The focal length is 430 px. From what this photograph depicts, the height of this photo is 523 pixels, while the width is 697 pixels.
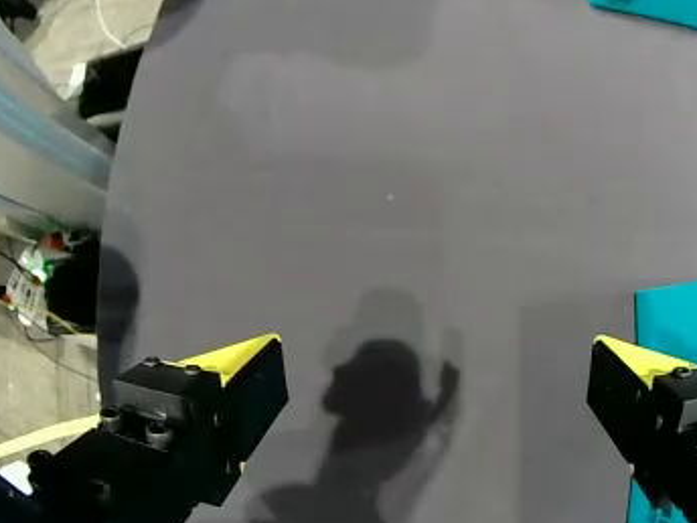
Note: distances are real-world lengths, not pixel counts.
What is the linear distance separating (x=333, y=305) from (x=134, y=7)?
1736 mm

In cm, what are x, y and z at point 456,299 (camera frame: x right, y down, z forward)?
(11.1, 4.0, 43.3)

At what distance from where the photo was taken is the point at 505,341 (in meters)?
0.42

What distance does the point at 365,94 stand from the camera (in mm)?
469

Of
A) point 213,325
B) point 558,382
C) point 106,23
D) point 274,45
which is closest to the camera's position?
point 558,382

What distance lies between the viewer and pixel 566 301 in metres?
0.42

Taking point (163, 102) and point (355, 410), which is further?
point (163, 102)

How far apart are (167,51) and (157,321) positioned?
0.35m

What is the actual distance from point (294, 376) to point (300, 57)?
1.214 ft

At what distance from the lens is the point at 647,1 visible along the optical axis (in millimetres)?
405

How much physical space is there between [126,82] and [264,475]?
3.385 feet

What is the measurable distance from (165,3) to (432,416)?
66.2cm

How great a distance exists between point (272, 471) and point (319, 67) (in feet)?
1.54

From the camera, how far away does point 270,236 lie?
0.46 meters

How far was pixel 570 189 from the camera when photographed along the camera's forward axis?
43.1 centimetres

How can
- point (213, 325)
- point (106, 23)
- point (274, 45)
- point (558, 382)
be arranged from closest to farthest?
point (558, 382) → point (213, 325) → point (274, 45) → point (106, 23)

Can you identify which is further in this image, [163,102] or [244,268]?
[163,102]

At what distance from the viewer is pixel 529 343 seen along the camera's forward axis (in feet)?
1.38

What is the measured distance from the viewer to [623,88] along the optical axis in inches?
17.11

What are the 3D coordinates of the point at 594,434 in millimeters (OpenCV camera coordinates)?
(262, 211, 399)

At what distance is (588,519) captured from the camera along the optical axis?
0.39 metres

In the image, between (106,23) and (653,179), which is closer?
(653,179)

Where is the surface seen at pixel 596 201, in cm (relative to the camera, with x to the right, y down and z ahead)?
(28.2, -6.2, 42.6)
